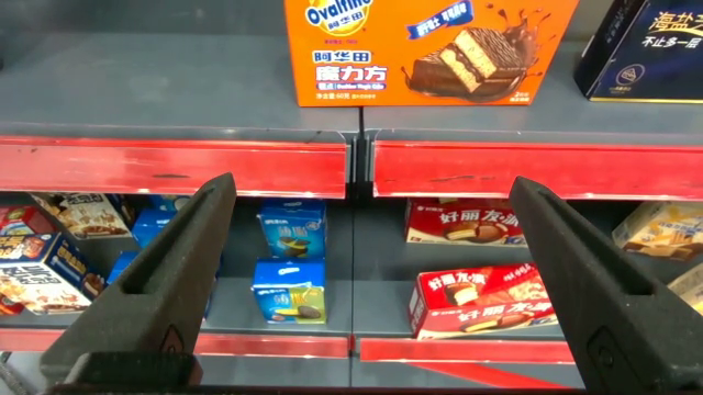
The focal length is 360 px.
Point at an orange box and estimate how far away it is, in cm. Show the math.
Position in the image: (433, 49)
Edges: (290, 53), (554, 53)
Span in the image = 554 - 290 = 264 px
Real span ≈ 17.1 cm
Distance = focal length * real span / span in the image = 360 * 17.1 / 264 = 23.3 cm
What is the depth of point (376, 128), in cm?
24.9
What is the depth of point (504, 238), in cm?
61.1
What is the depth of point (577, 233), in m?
0.095
